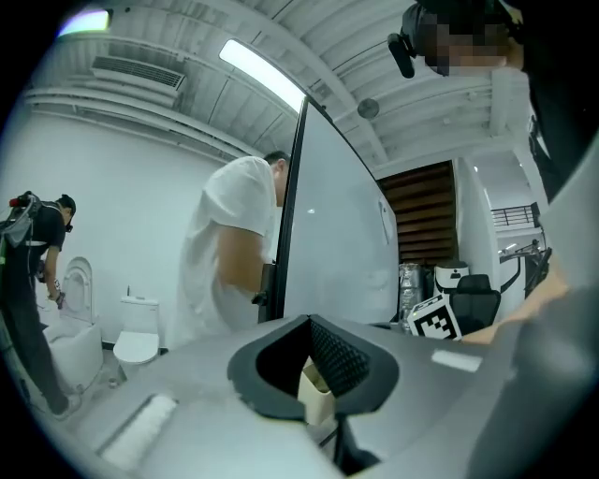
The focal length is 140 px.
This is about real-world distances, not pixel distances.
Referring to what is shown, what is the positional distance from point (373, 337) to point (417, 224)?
3.09 metres

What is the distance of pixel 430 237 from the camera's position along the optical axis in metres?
2.15

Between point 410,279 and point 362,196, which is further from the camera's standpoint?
point 410,279

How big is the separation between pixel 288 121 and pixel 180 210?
5.822 feet

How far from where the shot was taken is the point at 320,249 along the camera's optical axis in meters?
0.34

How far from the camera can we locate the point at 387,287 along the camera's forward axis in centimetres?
76.1

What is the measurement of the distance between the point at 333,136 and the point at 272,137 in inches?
69.43

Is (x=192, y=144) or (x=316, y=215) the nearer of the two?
(x=316, y=215)

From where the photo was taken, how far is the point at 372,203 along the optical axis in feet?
2.22

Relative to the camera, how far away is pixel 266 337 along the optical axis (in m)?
0.07

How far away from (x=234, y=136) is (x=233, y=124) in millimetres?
204

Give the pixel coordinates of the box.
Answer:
[316, 392]

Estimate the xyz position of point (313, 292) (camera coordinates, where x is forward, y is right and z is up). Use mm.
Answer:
(305, 25, -114)

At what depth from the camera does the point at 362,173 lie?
2.069ft

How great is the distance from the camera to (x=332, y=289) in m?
0.36

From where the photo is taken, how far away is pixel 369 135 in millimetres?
1338

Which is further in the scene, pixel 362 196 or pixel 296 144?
pixel 362 196

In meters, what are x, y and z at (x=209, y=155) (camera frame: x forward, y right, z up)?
(1.637, -1.337, 1.239)
